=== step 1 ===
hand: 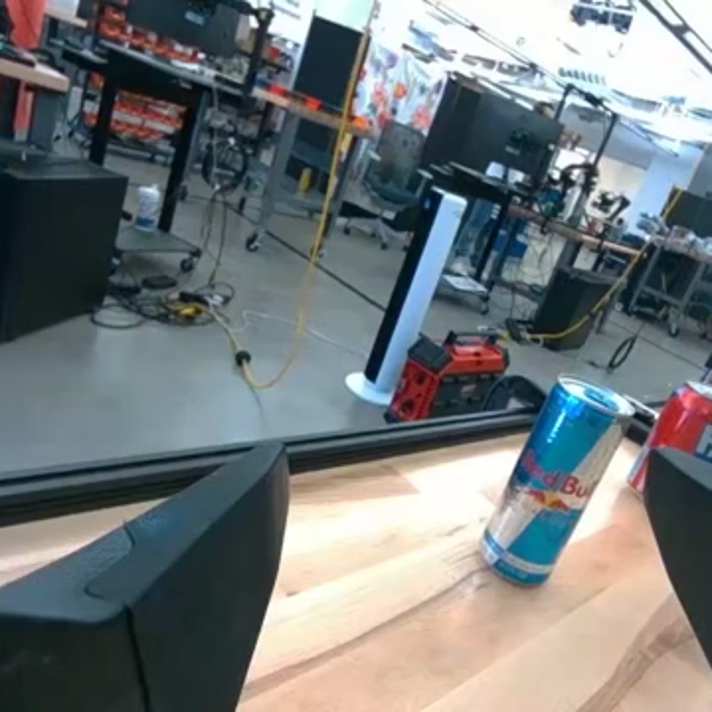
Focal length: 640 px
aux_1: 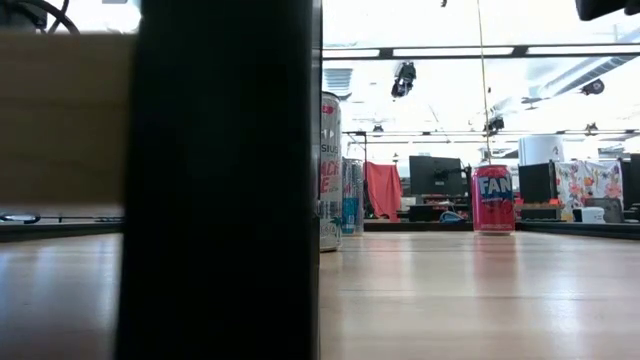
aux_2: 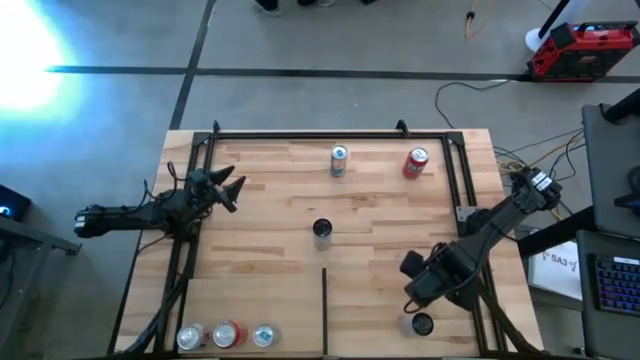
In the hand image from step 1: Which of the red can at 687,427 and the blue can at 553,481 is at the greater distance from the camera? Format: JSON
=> {"estimate": "red can"}
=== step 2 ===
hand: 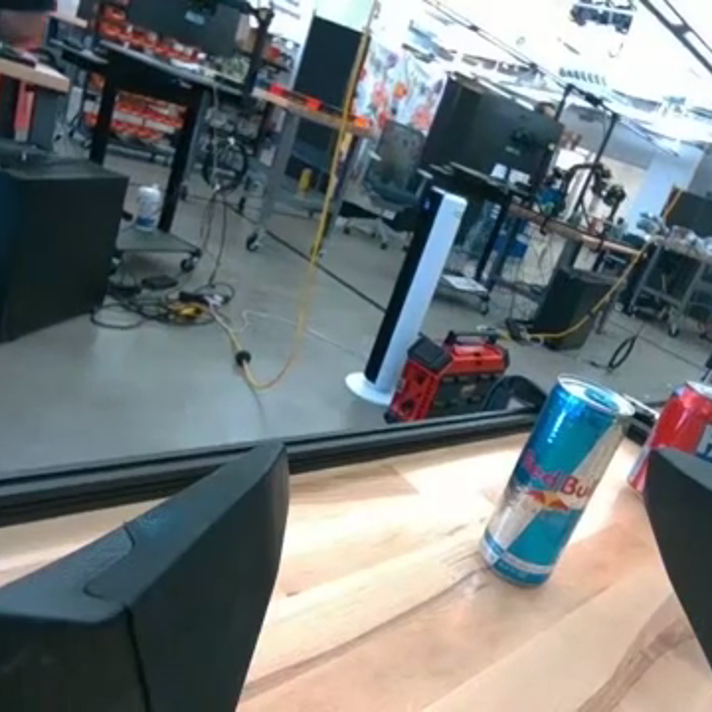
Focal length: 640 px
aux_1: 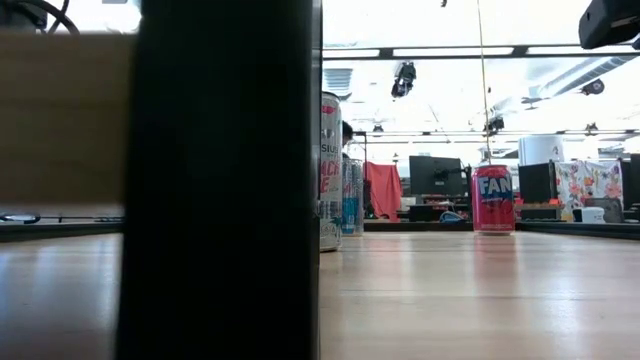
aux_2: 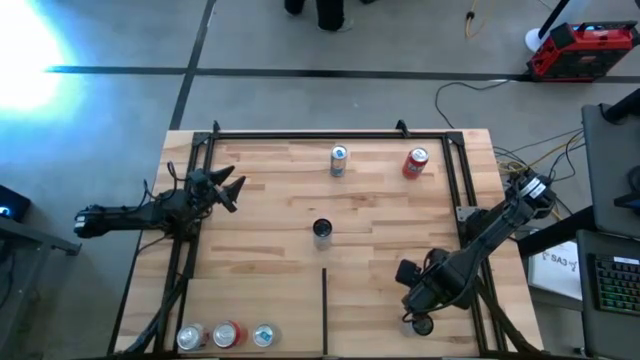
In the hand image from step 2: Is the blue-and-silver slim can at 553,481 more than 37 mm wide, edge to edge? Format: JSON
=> {"estimate": true}
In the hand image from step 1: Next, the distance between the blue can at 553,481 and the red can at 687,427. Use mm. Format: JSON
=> {"estimate_mm": 249}
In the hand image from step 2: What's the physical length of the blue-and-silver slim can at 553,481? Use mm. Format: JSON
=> {"estimate_mm": 138}
